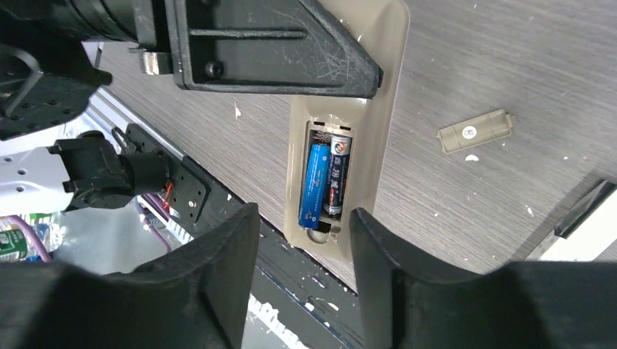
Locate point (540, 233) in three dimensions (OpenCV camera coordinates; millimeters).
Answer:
(197, 49, 267)

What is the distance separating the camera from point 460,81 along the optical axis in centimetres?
28.2

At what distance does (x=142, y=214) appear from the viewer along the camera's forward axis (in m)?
0.530

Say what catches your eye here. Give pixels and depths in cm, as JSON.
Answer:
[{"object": "dark battery", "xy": [335, 178], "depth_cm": 15.3}, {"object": "beige remote", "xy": [382, 94], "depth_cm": 13.7}, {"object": "beige battery cover", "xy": [474, 131], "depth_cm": 28.0}, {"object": "blue battery", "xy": [314, 183], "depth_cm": 15.7}]

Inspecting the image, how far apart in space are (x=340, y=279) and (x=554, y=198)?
22.6 centimetres

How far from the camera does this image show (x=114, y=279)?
43mm

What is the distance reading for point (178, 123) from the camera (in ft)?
1.537

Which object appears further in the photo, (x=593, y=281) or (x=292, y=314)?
(x=292, y=314)

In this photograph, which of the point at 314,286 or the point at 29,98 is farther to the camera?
the point at 314,286

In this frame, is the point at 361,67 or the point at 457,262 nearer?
the point at 361,67

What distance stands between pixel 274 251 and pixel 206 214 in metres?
0.125

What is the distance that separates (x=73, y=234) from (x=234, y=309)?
2.436 feet

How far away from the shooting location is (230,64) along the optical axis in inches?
5.54

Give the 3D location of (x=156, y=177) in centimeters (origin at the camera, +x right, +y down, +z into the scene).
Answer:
(-22.4, 0.3, 45.6)

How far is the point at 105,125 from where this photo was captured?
0.557m

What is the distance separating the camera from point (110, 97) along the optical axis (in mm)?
541

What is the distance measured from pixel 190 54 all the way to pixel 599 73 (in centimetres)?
29.0

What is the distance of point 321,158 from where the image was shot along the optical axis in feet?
0.499
